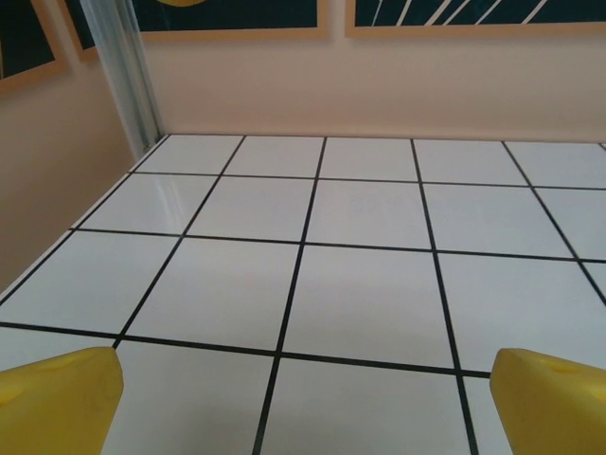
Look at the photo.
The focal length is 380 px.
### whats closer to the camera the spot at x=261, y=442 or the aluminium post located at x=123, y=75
The spot at x=261, y=442.

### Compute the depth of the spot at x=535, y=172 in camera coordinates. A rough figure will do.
Approx. 362 millimetres.

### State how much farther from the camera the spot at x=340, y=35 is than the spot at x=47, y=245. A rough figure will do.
Approx. 67 millimetres.

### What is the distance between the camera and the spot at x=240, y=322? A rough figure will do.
Approx. 235 millimetres.

